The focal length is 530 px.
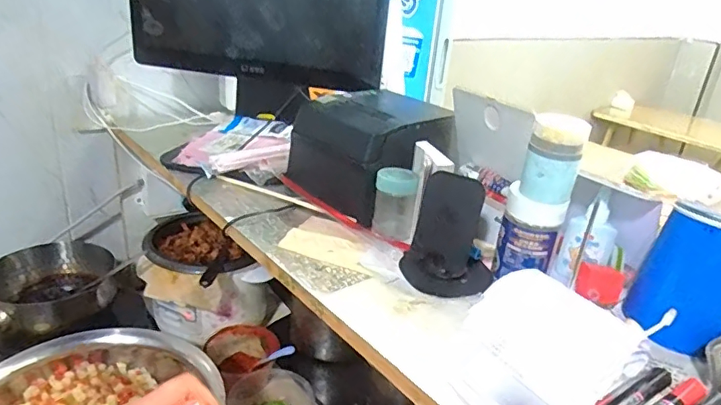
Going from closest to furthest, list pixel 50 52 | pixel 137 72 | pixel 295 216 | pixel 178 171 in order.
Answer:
pixel 295 216
pixel 178 171
pixel 137 72
pixel 50 52

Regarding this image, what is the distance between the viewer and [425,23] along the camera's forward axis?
1.346 metres

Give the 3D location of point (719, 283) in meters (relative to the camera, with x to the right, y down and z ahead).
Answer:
(0.295, 0.067, 0.434)

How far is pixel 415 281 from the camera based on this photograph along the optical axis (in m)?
0.527

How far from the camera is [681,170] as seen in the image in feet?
7.760

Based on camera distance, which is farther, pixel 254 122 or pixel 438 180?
pixel 254 122

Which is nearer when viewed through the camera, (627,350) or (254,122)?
(627,350)

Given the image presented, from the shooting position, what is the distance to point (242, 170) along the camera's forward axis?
2.282 ft

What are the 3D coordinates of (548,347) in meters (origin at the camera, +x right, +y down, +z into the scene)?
(0.134, 0.104, 0.378)

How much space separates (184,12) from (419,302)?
21.63 inches

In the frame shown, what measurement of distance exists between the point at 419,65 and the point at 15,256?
3.266 ft

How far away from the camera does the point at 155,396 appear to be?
0.327 m

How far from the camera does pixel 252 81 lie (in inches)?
32.49

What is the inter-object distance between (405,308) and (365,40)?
0.417 m

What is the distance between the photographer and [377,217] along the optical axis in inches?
23.98

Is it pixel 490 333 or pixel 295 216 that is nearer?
pixel 490 333

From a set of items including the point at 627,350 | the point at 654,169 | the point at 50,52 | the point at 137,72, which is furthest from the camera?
the point at 654,169

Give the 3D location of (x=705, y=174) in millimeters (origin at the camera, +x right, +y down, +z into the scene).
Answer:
(1475, -122, 2253)

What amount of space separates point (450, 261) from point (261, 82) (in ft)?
1.476

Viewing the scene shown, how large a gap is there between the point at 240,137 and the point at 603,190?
1.797 feet

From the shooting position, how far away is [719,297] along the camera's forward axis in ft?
1.436

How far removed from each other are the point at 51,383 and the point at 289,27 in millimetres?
561

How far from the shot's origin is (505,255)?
0.508m
